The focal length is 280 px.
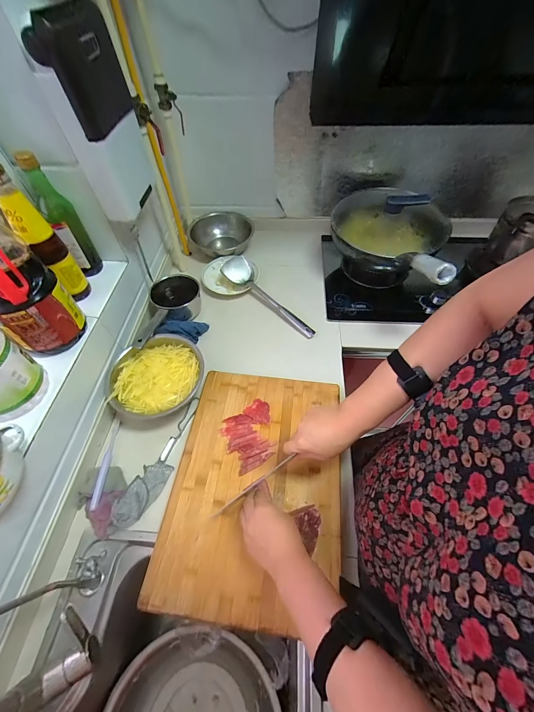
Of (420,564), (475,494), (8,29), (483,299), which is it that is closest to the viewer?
(475,494)

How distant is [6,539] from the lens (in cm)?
50.3

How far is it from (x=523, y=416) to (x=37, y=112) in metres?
0.81

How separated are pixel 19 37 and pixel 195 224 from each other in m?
0.65

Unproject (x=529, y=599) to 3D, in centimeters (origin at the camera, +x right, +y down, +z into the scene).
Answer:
(14.9, 13.9, 16.2)

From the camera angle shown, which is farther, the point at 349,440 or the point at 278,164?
the point at 278,164

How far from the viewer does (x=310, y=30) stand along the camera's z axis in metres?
0.74

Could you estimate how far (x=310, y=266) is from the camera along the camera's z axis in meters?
1.02

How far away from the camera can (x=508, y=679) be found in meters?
0.16

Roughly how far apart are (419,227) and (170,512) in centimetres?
100.9

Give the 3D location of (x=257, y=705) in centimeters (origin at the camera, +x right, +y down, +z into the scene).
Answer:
(-1.7, 61.0, 49.6)

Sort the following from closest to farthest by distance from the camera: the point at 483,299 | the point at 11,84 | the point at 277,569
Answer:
the point at 483,299
the point at 277,569
the point at 11,84

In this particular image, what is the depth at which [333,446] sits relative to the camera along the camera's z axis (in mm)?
442

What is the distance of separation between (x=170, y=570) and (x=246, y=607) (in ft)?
0.45

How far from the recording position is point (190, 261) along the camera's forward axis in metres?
1.03

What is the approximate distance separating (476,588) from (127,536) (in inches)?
21.79

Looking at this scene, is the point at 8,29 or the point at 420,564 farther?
the point at 8,29

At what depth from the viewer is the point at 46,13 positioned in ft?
1.33

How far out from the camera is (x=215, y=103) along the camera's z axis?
2.843ft

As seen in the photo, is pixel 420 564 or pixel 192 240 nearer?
pixel 420 564

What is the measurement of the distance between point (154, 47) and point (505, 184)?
1.18m

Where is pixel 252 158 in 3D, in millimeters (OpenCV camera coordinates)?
(-52, -722, 1038)

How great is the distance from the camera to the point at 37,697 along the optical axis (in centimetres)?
35.8
